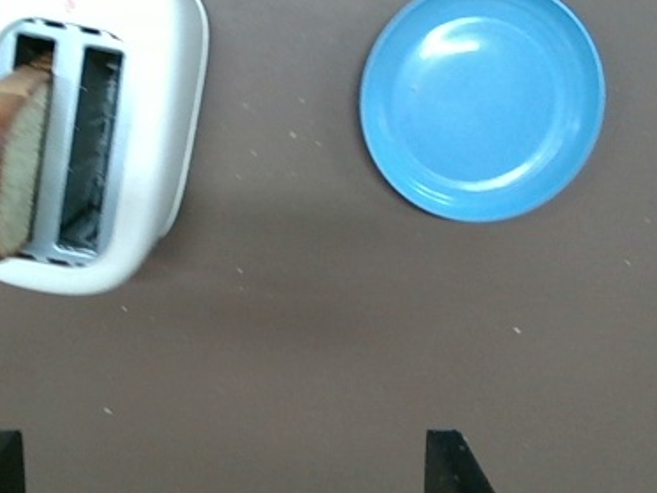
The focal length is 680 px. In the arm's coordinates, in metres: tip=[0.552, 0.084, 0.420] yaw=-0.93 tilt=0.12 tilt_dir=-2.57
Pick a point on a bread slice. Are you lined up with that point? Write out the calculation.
Bread slice: at (11, 117)
Going straight down, the gripper lands at: (261, 157)
Gap right in the picture ≈ -0.124 m
Gap up in the picture ≈ 0.061 m
Picture right, in the arm's axes = (cos(yaw), sin(yaw)) = (cos(-0.93), sin(-0.93)) = (0.598, -0.802)
Picture up, in the arm's axes = (-sin(yaw), cos(yaw)) = (0.802, 0.598)
Move = gap right × picture right + gap up × picture up = -0.124 × (0.598, -0.802) + 0.061 × (0.802, 0.598) = (-0.025, 0.136) m
Goal = tip + move = (0.552, 0.084) + (-0.025, 0.136) = (0.527, 0.220) m
Length of the move = √((-0.025)² + 0.136²) = 0.138 m
Lined up (within 0.02 m)? 0.138 ≥ 0.02, so no
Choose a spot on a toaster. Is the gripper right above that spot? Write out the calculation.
Toaster: at (81, 7)
Going straight down, the gripper lands at: (261, 157)
Gap right in the picture ≈ -0.101 m
Gap up in the picture ≈ 0.119 m
Picture right, in the arm's axes = (cos(yaw), sin(yaw)) = (cos(-0.93), sin(-0.93)) = (0.598, -0.802)
Picture up, in the arm's axes = (-sin(yaw), cos(yaw)) = (0.802, 0.598)
Move = gap right × picture right + gap up × picture up = -0.101 × (0.598, -0.802) + 0.119 × (0.802, 0.598) = (0.035, 0.152) m
Goal = tip + move = (0.552, 0.084) + (0.035, 0.152) = (0.587, 0.236) m
Length of the move = √(0.035² + 0.152²) = 0.156 m
Lined up (within 0.02 m)? 0.156 ≥ 0.02, so no
